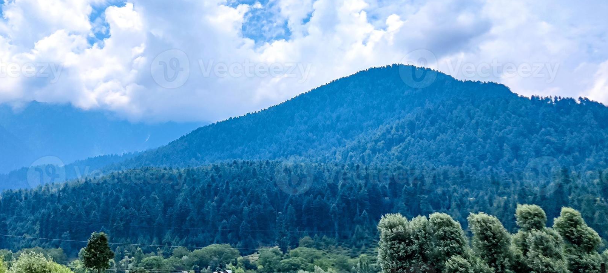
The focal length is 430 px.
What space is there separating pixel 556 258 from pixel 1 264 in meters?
41.7

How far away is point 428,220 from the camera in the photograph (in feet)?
96.7

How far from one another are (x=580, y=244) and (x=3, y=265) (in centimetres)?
4557

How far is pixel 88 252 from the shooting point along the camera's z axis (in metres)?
38.5

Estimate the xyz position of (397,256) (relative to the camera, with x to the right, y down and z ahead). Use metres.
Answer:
(5.99, 7.84, 28.36)

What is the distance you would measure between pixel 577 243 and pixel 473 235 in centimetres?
721

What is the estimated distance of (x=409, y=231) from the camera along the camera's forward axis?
2874cm

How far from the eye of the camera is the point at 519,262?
96.7ft

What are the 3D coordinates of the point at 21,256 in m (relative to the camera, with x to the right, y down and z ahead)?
(-22.29, 9.53, 32.02)

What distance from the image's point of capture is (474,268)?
90.9 feet

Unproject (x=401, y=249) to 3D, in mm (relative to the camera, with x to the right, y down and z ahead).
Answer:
(6264, 7341, 28177)

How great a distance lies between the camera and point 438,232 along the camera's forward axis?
28710 mm

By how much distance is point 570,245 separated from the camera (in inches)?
1222

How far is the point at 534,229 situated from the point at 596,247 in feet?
18.2

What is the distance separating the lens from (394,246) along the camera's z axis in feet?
93.6

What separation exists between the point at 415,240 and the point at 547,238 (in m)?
8.75

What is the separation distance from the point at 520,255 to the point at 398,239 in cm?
821

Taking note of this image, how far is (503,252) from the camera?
2910 cm
